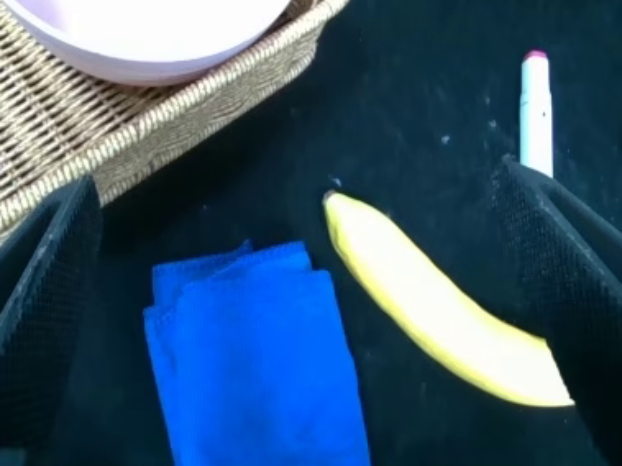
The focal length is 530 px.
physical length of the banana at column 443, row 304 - 0.15m
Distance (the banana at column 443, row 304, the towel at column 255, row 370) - 0.10m
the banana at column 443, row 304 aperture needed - 0.04m
